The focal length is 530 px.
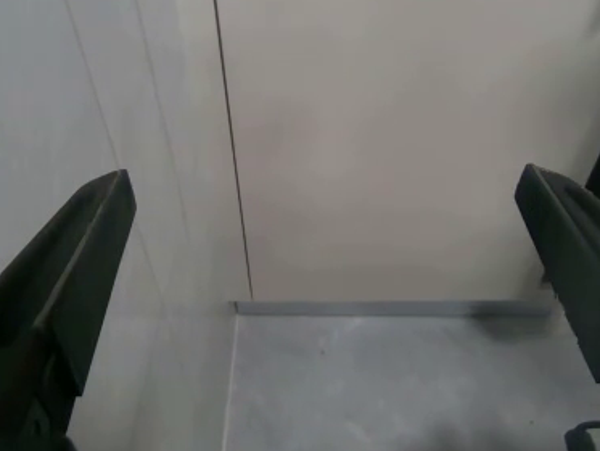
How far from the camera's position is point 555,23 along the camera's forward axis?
18.01 inches

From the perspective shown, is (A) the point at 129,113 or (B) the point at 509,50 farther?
(B) the point at 509,50

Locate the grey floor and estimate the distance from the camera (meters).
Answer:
[386, 395], 0.773 meters

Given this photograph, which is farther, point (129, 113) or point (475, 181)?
point (475, 181)

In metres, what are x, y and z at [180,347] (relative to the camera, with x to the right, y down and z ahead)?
(-0.104, 0.105, 0.454)

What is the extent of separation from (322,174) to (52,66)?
15.07 inches

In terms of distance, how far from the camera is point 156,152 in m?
0.365

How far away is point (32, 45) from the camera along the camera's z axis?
0.199 meters

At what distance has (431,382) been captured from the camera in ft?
2.578

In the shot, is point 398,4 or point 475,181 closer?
point 398,4

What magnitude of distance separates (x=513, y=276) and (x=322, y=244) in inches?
10.91

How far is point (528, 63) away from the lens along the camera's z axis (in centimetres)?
48.5

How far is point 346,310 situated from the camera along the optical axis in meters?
0.863

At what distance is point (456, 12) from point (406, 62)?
60 millimetres

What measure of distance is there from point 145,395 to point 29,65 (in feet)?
0.777

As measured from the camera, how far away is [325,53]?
1.538 feet

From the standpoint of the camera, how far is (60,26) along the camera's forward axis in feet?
0.719

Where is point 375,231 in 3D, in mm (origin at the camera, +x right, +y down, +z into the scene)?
(93, 6, 644)
